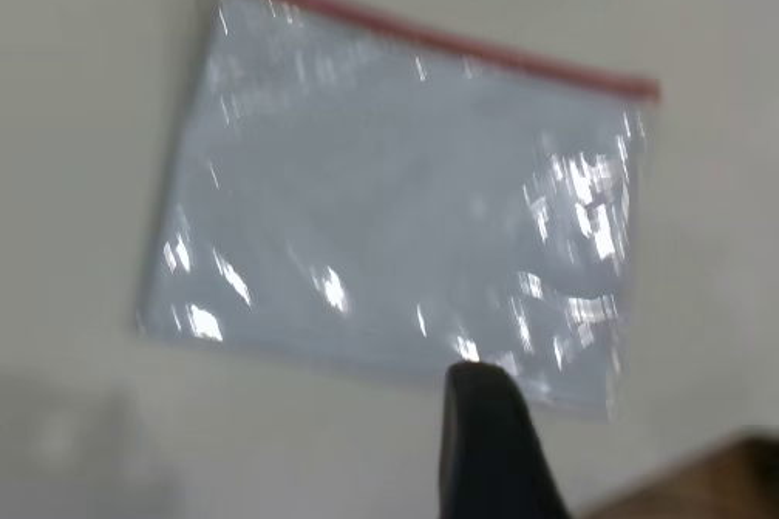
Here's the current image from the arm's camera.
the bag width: 31.8cm
